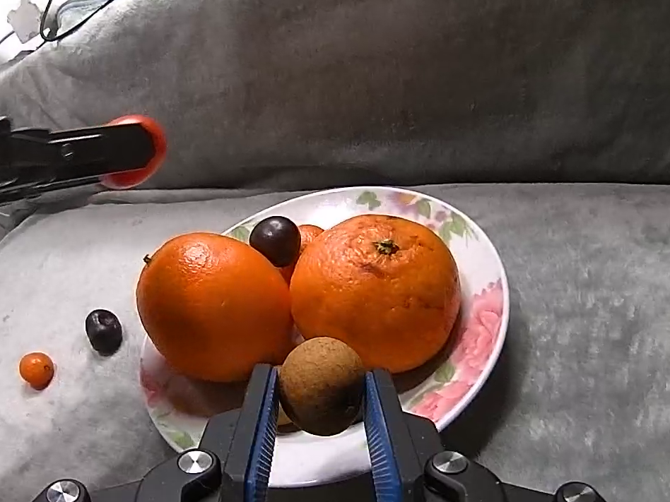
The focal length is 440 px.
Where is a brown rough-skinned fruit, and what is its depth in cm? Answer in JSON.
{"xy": [320, 384], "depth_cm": 11.0}
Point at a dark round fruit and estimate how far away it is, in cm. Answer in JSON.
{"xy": [103, 329], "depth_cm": 25.4}
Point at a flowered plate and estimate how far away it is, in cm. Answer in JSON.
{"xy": [483, 318], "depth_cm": 17.1}
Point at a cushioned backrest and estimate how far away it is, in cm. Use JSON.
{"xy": [420, 57], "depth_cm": 24.4}
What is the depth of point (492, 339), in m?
0.157
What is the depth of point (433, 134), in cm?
28.1
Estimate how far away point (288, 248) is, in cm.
21.0
